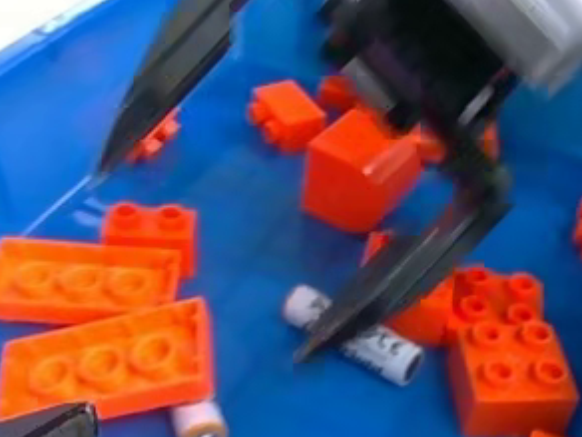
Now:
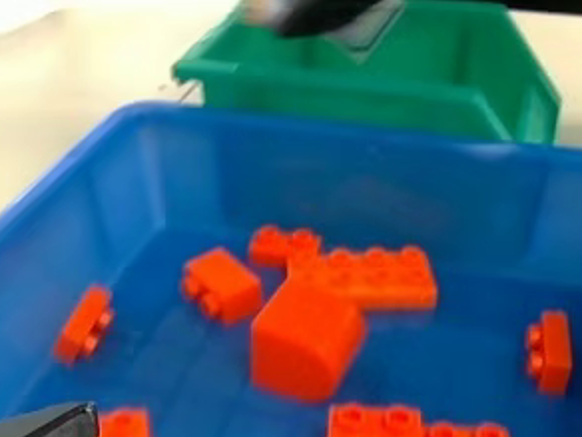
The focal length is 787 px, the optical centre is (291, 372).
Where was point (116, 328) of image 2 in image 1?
[179, 138]
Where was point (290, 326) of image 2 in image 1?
[347, 150]
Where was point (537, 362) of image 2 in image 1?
out of view
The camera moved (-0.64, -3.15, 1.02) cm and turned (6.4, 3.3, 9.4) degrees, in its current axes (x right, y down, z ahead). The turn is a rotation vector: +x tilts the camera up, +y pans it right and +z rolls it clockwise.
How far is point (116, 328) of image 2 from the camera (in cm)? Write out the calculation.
In image 1: (179, 138)
Lens distortion: small
With the camera's turn undone = (179, 138) rotated by (-6.4, -3.3, -9.4) degrees = (107, 253)
Parallax in y = 253 − 328 = -75 px
Pixels from centre = 253 − 372 = -119 px
Depth = (focal length × move down − pixels from centre × move ahead) ÷ parallax = (787 × (-3.15) − (-119) × 1.02) ÷ (-75) = (-2479.05 − (-121.38)) ÷ (-75) = -2357.67 ÷ (-75) = 31.4 cm
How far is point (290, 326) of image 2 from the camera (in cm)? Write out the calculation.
In image 1: (347, 150)
Lens distortion: small
With the camera's turn undone = (347, 150) rotated by (-6.4, -3.3, -9.4) degrees = (272, 240)
Parallax in y = 240 − 326 = -86 px
Pixels from centre = 240 − 372 = -132 px
Depth = (focal length × move down − pixels from centre × move ahead) ÷ parallax = (787 × (-3.15) − (-132) × 1.02) ÷ (-86) = (-2479.05 − (-134.64)) ÷ (-86) = -2344.41 ÷ (-86) = 27.3 cm
